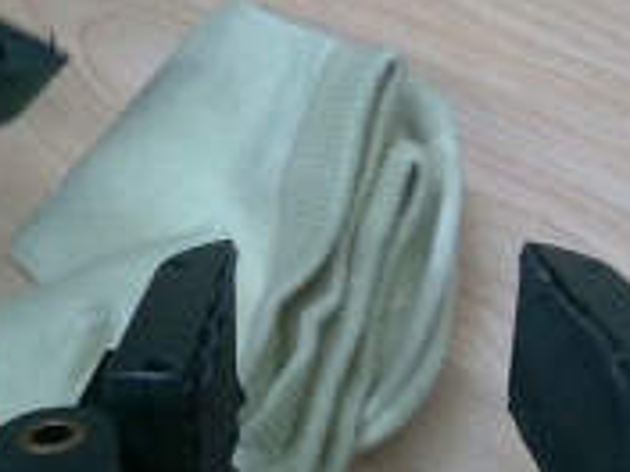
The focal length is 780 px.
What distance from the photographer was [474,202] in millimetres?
162

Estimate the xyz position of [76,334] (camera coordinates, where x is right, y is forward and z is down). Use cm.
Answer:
(-4.2, 13.6, 1.7)

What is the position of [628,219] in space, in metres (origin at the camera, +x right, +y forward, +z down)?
(0.061, 0.153, -0.003)

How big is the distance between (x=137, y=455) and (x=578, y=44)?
0.453 feet

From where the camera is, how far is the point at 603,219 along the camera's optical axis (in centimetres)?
15.4

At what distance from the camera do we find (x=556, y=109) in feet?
0.545

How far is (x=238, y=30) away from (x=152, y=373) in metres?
0.107

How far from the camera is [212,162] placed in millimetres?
155

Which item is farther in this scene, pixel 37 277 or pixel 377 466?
pixel 37 277

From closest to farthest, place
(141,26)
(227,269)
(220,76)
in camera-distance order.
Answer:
(227,269) → (220,76) → (141,26)

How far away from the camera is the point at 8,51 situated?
12.5 centimetres

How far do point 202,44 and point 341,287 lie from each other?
0.219 feet

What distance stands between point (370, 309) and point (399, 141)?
0.030 metres

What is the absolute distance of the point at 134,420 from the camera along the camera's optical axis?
0.233 ft

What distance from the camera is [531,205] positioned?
0.159 m

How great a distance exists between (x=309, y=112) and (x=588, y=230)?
6.0 cm

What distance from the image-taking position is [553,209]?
15.8 centimetres

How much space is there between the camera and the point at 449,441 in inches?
5.69

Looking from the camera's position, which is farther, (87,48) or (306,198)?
(87,48)

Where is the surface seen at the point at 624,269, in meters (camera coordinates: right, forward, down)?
(0.059, 0.149, 0.007)

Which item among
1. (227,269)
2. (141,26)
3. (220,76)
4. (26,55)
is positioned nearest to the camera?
(227,269)

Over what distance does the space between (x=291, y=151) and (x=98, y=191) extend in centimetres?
4.7
